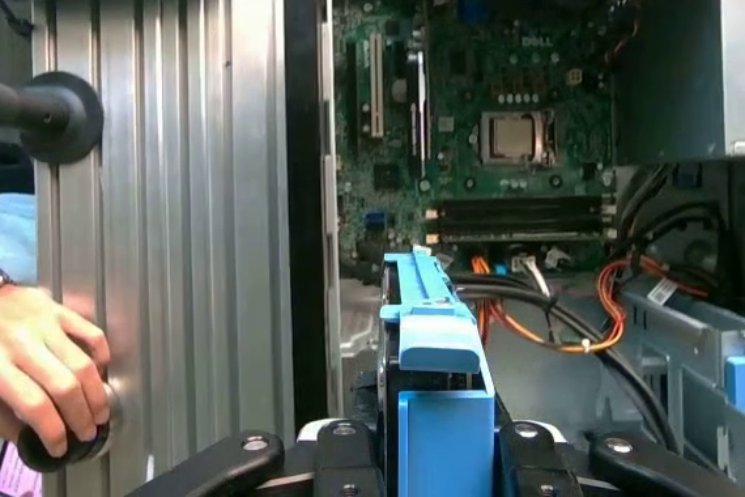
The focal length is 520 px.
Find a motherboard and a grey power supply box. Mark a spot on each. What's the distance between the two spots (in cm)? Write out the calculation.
Motherboard: pixel (475, 123), depth ≈ 44.4 cm
Grey power supply box: pixel (715, 66), depth ≈ 31.3 cm
Offset across the image ≈ 12.9 cm
Depth offset = 44.4 - 31.3 = 13.1 cm
Distance = √(offset across the image² + depth offset²) = √(12.9² + 13.1²) = 18.4 cm
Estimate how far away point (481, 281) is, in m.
0.379
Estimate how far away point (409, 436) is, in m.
0.111
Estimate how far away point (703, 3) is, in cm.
32.2
